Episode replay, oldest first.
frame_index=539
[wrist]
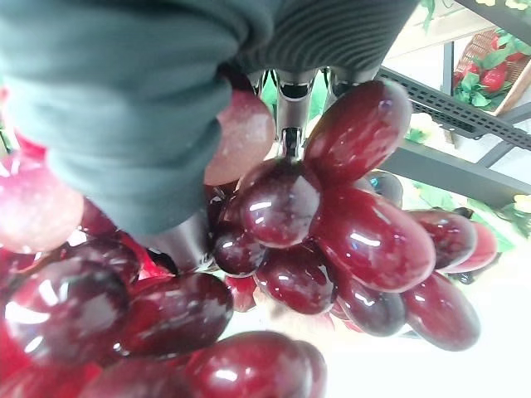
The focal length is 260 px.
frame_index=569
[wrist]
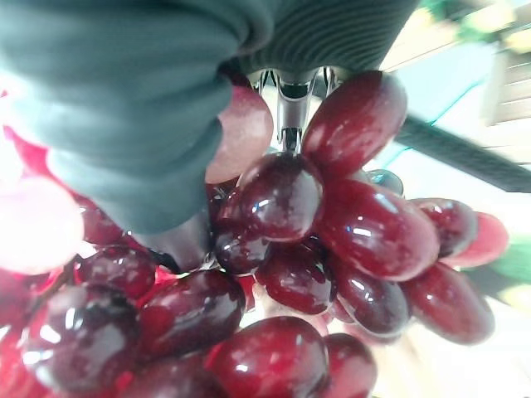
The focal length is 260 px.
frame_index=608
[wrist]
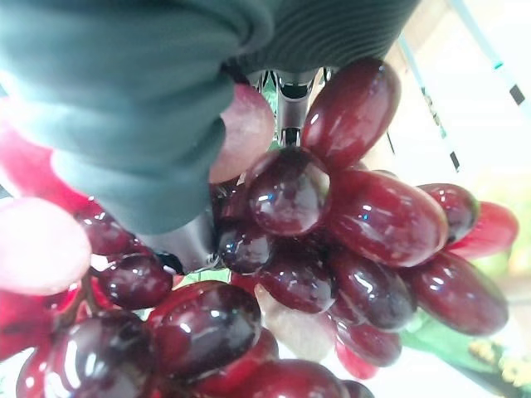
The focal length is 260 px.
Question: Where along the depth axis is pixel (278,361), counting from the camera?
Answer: 0.081 m

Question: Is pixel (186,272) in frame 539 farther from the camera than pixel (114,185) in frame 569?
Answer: Yep

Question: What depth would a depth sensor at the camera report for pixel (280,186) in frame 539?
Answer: 0.070 m

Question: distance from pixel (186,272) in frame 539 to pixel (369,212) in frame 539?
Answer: 0.058 m

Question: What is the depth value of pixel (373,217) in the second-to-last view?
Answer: 0.063 m

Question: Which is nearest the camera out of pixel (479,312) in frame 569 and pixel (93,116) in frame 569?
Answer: Pixel (93,116) in frame 569

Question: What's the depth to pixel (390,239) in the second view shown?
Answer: 0.060 m

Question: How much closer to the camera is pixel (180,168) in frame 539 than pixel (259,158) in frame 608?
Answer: 0.023 m

